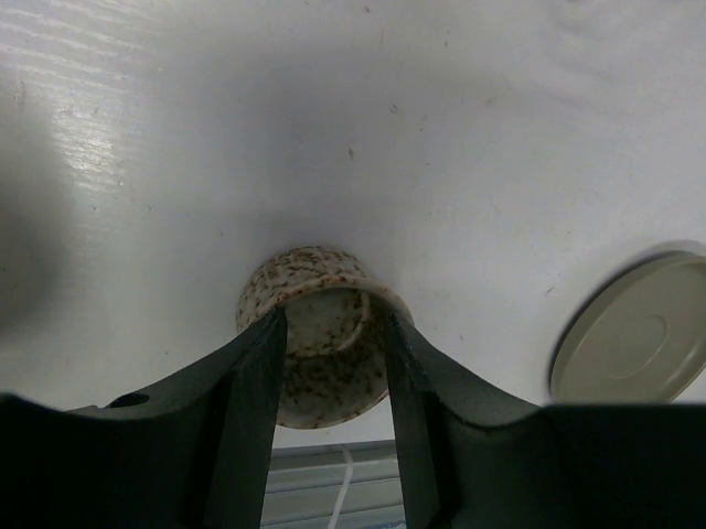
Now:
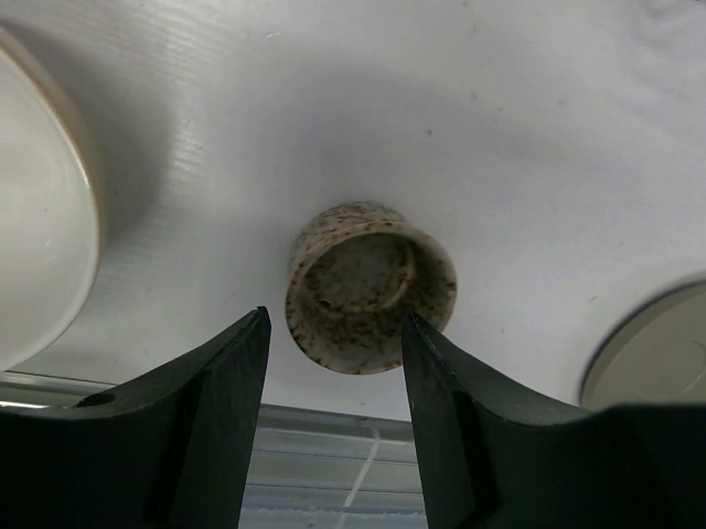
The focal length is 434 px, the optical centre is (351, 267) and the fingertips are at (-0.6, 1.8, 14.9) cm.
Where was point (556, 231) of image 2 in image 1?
[502, 232]
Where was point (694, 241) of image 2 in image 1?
[642, 220]
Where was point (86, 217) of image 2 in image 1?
out of view
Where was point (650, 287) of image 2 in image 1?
[604, 270]
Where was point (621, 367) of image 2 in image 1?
[585, 351]
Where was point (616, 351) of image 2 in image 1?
[579, 337]
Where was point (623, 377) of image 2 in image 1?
[589, 360]
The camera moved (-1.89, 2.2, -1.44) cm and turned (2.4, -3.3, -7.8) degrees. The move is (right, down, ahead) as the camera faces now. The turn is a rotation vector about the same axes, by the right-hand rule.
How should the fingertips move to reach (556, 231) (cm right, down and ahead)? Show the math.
Match in image 1: (502, 232)
Lens distortion: small
Without the rotation = (502, 232) rotated by (-2.4, 3.3, 7.8) degrees = (533, 273)
Shift in y = 273 - 231 = 42 px
Pixels from centre = 273 - 267 = 6 px
Depth = (focal length * move down - pixels from centre * move ahead) / shift = (434 * 2.2 - 6 * (-1.44)) / 42 = (954.8 - (-8.64)) / 42 = 963.44 / 42 = 22.9 cm
Right of the camera = (x - centre x) * depth / focal length = (556 - 351) * 22.9 / 434 = 10.8 cm
Down from the camera = (y - centre y) * depth / focal length = (231 - 267) * 22.9 / 434 = -1.9 cm
From the fingertips = (right, down, depth) - fingertips = (10.8, -1.9, 22.9) - (-0.6, 1.8, 14.9) = (11.4, -3.7, 8.0) cm
If I closed now, would that point be between the fingertips? no
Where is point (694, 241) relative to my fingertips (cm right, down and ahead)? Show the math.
Match in image 1: (642, 220)
Lens distortion: small
Without the rotation = (642, 220) rotated by (-2.4, 3.3, 7.8) degrees = (682, 280)
Shift in y = 280 - 241 = 39 px
Pixels from centre = 280 - 267 = 13 px
Depth = (focal length * move down - pixels from centre * move ahead) / shift = (434 * 2.2 - 13 * (-1.44)) / 39 = (954.8 - (-18.72)) / 39 = 973.52 / 39 = 25.0 cm
Right of the camera ≈ 20.1 cm
Down from the camera ≈ -1.5 cm
From the fingertips = (right, down, depth) - fingertips = (20.1, -1.5, 25.0) - (-0.6, 1.8, 14.9) = (20.7, -3.3, 10.1) cm
If I closed now, would that point be between the fingertips? no
